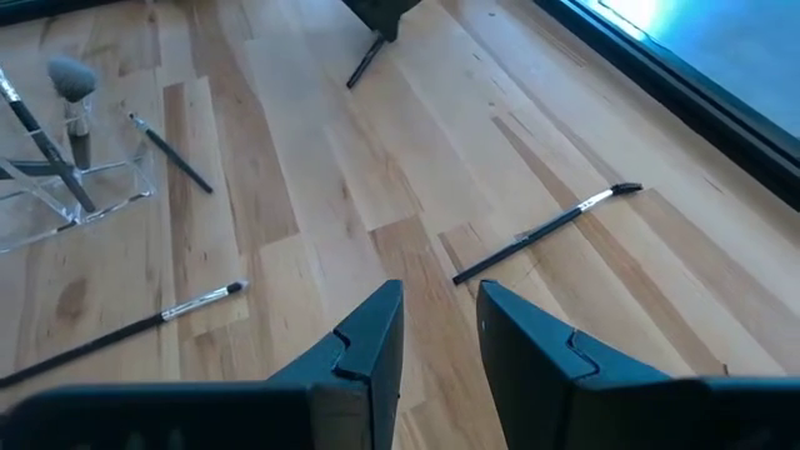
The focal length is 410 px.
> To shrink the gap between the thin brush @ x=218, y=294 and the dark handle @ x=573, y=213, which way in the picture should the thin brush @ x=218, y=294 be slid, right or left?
right
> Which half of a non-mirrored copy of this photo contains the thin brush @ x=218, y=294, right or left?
left
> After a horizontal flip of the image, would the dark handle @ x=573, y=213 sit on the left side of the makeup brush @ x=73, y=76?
yes
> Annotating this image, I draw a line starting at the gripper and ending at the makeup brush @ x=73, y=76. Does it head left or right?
left
